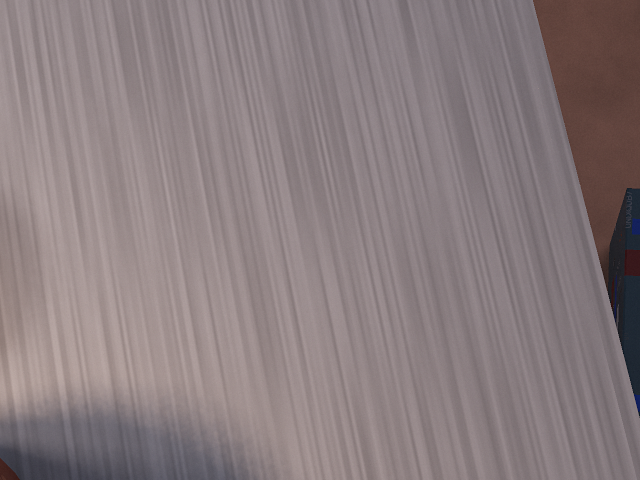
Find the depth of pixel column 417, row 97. I'd estimate 41.8 cm.
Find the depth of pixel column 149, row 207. I'd estimate 41.3 cm.
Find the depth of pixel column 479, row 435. I'd estimate 39.1 cm.
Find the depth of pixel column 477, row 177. I'd estimate 41.0 cm.
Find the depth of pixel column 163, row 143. I'd estimate 41.8 cm.
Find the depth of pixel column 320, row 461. I'd estimate 39.1 cm.
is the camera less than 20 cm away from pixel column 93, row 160 no
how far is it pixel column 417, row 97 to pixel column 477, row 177 Roughly 2.5 cm.
